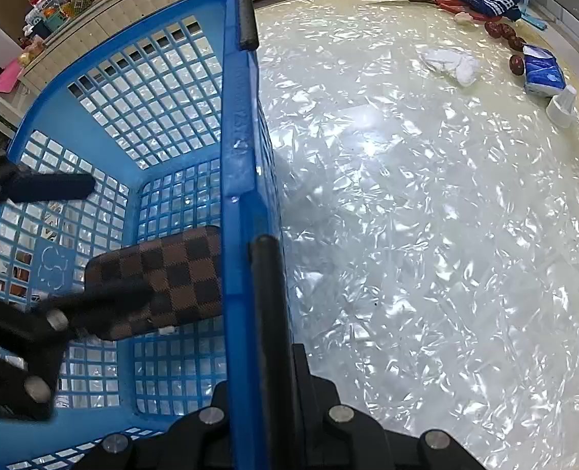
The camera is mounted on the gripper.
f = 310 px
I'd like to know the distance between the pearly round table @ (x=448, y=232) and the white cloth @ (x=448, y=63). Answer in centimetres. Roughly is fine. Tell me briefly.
That's roughly 22 centimeters.
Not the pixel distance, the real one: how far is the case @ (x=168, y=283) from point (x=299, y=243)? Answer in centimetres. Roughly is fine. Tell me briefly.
The distance is about 10 centimeters.
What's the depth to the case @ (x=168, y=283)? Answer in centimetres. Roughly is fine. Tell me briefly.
It's about 18 centimeters away.
